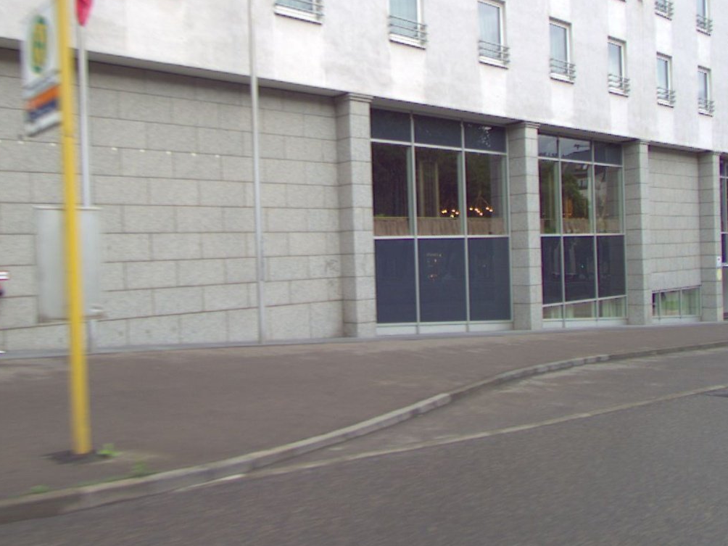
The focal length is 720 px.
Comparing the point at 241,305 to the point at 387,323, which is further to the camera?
the point at 387,323

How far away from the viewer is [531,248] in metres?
19.6

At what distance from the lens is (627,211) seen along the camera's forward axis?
80.1 feet

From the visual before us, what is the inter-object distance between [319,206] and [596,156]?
1144 cm

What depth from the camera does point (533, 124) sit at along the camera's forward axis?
1960 centimetres

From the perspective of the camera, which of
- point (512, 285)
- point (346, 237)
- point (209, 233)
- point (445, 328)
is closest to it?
point (209, 233)

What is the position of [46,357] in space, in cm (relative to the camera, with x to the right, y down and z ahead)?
(-419, 108, 908)

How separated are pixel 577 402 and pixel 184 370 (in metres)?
4.94

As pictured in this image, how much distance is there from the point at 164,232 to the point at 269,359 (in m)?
3.46

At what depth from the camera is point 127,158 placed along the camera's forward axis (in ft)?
38.8

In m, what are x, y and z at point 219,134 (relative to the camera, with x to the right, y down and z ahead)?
(-2.70, -2.47, 13.15)

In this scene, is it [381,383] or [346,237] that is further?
[346,237]

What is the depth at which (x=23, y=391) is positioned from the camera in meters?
7.01

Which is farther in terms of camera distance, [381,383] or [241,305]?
[241,305]

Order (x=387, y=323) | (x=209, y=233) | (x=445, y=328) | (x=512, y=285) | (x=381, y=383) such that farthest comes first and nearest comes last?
(x=512, y=285) > (x=445, y=328) > (x=387, y=323) > (x=209, y=233) > (x=381, y=383)

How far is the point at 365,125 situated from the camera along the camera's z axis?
1525 cm

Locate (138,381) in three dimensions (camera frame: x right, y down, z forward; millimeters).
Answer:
(-2563, 1193, 7950)

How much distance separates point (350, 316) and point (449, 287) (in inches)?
143

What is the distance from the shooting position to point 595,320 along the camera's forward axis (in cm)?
2287

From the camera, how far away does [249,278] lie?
1362 cm

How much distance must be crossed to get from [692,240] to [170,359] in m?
23.0

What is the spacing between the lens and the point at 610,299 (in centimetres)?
2430

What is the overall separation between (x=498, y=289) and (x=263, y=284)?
342 inches
